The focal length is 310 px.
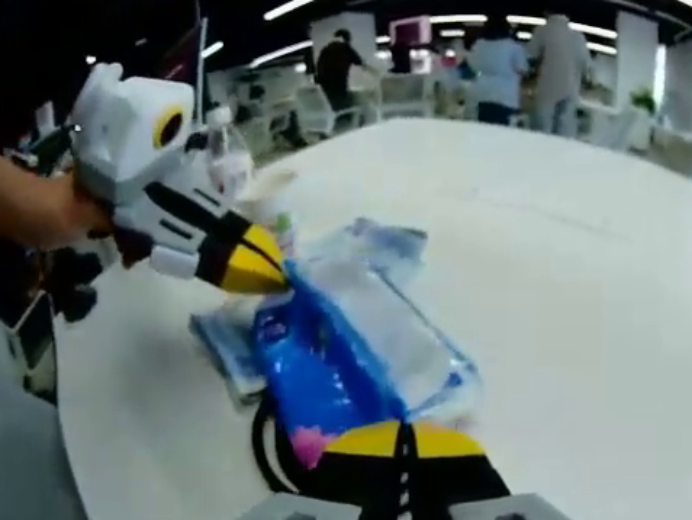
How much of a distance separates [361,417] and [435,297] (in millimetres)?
139

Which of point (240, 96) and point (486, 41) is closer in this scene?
point (486, 41)

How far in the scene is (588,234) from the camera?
0.951ft

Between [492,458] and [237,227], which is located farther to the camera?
[237,227]

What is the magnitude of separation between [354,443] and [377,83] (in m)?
2.783

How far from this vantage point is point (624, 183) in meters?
0.406

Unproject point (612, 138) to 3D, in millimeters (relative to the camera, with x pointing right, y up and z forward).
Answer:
(2274, 1179, 1803)

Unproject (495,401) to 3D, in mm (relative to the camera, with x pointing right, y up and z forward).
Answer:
(92, -90, 163)

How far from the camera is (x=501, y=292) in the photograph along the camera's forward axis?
241 millimetres

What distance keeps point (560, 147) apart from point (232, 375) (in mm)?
839

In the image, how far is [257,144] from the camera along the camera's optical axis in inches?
165.33

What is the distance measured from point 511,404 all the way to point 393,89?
2.734m

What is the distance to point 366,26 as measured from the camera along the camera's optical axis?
162.33 inches

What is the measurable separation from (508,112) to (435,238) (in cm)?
240.2

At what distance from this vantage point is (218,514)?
0.129m

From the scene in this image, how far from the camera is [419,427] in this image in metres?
0.096

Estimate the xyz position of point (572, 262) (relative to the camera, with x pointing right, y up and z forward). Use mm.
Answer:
(230, 2, 255)

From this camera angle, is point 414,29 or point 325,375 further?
point 414,29

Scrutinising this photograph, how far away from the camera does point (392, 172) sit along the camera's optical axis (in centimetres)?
53.2

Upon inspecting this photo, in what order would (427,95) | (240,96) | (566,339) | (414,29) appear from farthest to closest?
(240,96), (414,29), (427,95), (566,339)

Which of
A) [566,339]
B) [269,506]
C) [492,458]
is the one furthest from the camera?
[566,339]

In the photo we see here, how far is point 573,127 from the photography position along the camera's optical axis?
1.958 meters

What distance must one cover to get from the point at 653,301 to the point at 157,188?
1.425ft
